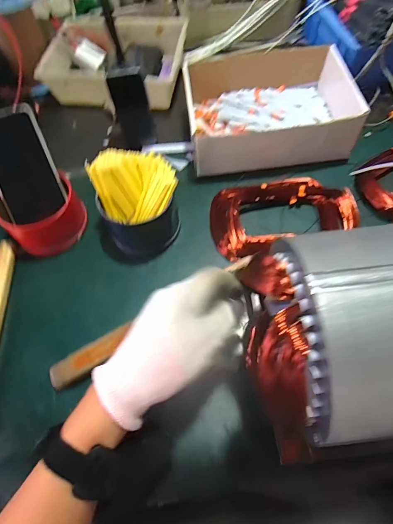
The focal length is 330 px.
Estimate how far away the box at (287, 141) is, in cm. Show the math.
Edge pixels: (189, 125), (367, 103)
Actual span ~ 27.9 cm
Span in pixels = sqrt((367 - 189)**2 + (125 - 103)**2) = 179 px
Distance = focal length * actual span / span in pixels = 330 * 27.9 / 179 = 51.4 cm
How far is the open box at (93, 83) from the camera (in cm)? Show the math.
Edge pixels: (36, 65), (180, 68)
Actual span ~ 26.6 cm
Span in pixels = sqrt((180 - 36)**2 + (68 - 65)**2) = 144 px
Distance = focal length * actual span / span in pixels = 330 * 26.6 / 144 = 61.0 cm
